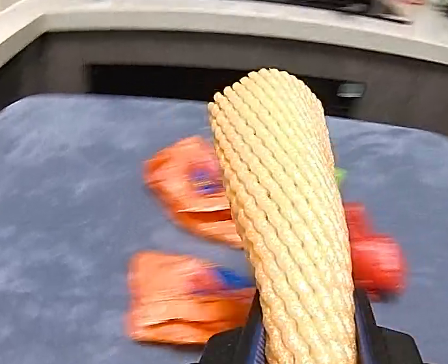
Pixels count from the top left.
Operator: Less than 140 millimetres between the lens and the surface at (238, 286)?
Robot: No.
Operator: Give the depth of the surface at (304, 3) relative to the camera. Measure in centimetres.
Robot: 79.1 centimetres.
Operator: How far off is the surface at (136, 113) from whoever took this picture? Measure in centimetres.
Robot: 52.7 centimetres.
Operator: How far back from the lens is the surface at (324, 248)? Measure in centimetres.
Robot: 11.2 centimetres.
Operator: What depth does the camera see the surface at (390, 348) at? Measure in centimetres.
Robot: 8.2 centimetres.
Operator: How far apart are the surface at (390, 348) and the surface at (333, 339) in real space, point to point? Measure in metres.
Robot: 0.020 metres.
